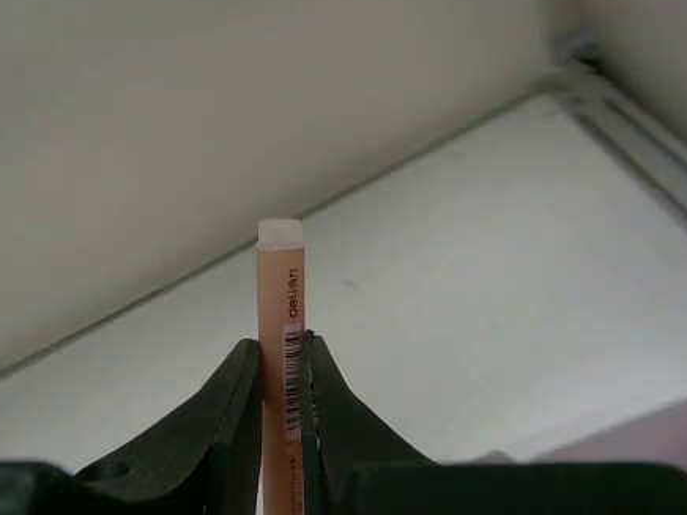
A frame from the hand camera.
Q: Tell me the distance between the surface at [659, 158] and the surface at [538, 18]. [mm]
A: 181
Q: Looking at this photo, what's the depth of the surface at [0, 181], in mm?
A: 573
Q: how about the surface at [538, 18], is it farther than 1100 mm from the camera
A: nope
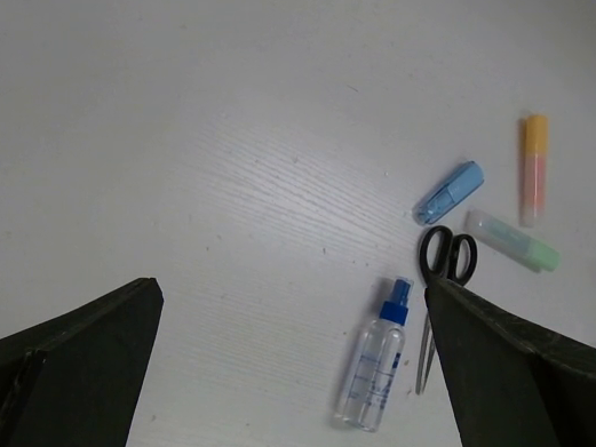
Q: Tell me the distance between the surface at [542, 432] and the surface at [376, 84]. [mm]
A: 372
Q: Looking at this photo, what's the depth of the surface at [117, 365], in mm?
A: 117
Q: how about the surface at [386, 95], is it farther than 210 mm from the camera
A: yep
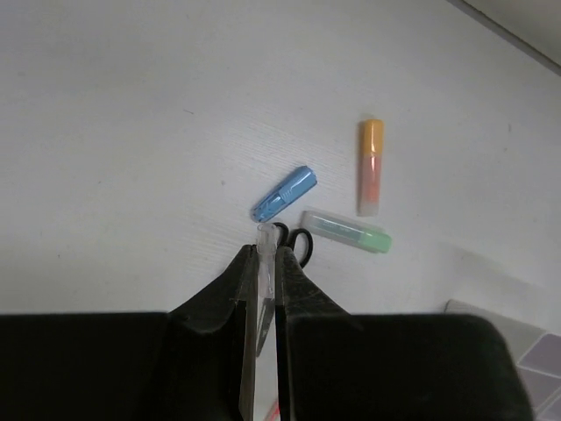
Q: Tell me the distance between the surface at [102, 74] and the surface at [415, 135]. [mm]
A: 374
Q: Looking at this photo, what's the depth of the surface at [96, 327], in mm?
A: 34
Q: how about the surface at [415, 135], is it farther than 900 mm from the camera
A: nope
